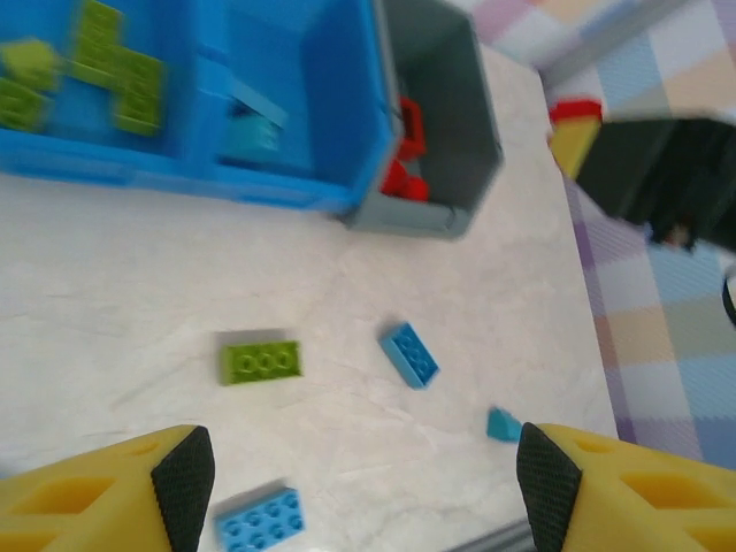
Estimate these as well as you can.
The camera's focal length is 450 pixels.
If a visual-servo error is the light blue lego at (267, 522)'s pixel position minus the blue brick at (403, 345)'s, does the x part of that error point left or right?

left

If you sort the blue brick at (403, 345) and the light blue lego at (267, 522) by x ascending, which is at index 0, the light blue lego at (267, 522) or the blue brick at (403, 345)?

the light blue lego

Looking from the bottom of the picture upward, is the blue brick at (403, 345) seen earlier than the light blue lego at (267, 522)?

no

